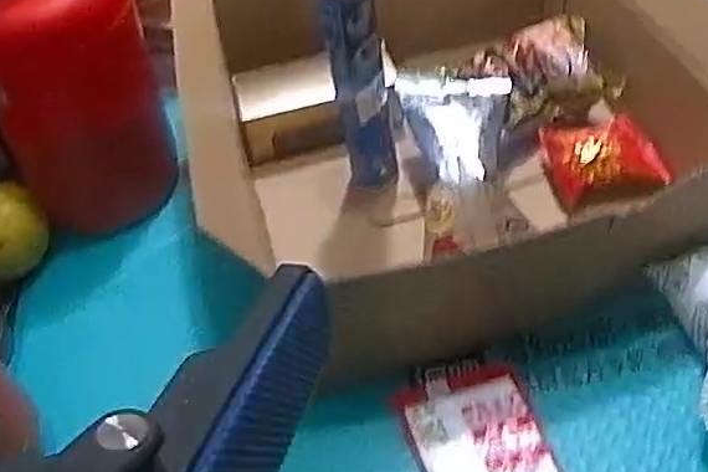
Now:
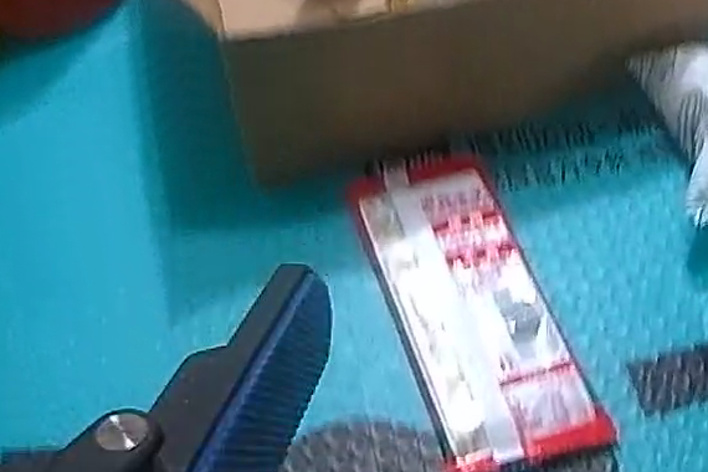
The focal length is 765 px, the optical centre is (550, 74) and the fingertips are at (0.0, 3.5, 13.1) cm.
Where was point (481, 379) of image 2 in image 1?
out of view
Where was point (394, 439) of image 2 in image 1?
out of view
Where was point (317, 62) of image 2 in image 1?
[362, 295]
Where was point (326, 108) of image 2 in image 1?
[371, 325]
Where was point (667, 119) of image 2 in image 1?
[682, 320]
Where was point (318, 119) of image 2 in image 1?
[365, 334]
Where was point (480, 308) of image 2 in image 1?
out of view
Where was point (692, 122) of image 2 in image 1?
[705, 327]
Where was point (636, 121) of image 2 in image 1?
[654, 320]
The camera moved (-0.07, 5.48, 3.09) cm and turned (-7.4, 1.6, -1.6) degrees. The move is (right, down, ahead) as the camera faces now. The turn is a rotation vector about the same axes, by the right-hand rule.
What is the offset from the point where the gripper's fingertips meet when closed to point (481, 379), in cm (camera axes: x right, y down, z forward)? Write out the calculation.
Match in image 1: out of view, so can't triangulate
Depth ≈ 24.4 cm
Right of the camera ≈ -2.3 cm
Down from the camera ≈ 10.3 cm
Offset = (right, down, depth) - fingertips = (-2.3, 10.3, 24.4) - (0.0, 3.5, 13.1) = (-2.3, 6.8, 11.3) cm
Between the fingers? no
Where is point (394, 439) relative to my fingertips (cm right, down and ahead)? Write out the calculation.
Match in image 1: out of view, so can't triangulate
Depth ≈ 23.4 cm
Right of the camera ≈ -5.3 cm
Down from the camera ≈ 12.3 cm
Offset = (right, down, depth) - fingertips = (-5.3, 12.3, 23.4) - (0.0, 3.5, 13.1) = (-5.3, 8.8, 10.3) cm
Between the fingers? no
